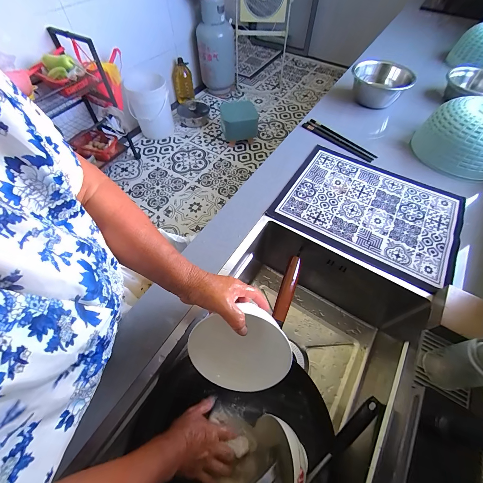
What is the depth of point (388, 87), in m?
0.789
